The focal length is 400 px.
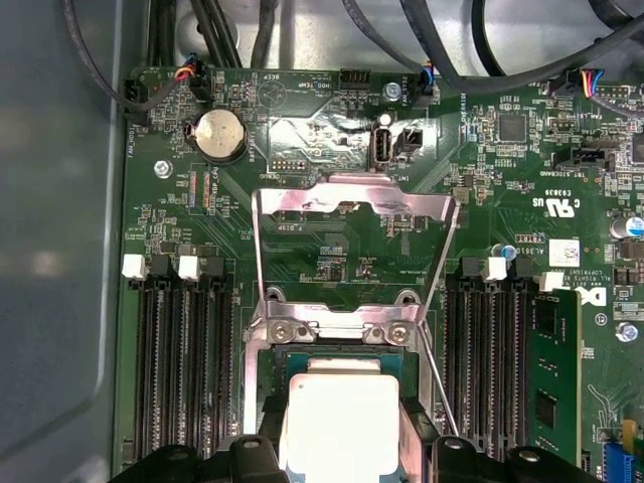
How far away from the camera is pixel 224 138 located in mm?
160

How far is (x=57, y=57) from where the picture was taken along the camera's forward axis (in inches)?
4.88

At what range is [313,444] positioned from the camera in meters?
0.152

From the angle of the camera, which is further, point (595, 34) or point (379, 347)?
point (595, 34)

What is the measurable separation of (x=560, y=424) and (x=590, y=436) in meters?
0.041

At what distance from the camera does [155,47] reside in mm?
181

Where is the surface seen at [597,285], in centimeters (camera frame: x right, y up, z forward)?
(11.7, -1.7, 16.7)

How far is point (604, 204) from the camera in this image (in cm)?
16.8

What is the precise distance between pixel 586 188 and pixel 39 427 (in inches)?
8.63

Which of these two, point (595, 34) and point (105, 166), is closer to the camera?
point (105, 166)

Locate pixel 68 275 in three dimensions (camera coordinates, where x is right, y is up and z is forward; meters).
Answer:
(-0.084, -0.010, 0.133)

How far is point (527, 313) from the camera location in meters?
0.159

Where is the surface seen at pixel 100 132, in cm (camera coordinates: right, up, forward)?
(-8.3, 4.3, 15.0)

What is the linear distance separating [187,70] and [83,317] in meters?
0.097

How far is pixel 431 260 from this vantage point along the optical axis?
166 millimetres

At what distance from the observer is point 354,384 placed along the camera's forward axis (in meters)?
0.152

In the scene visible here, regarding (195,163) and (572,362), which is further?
(195,163)

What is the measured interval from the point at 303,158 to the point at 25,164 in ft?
0.311

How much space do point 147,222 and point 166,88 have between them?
54mm

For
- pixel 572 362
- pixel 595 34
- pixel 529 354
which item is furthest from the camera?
pixel 595 34

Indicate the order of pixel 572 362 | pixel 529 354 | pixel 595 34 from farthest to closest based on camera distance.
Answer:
pixel 595 34
pixel 529 354
pixel 572 362

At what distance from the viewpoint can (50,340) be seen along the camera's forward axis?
0.408ft

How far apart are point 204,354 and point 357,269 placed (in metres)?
0.071
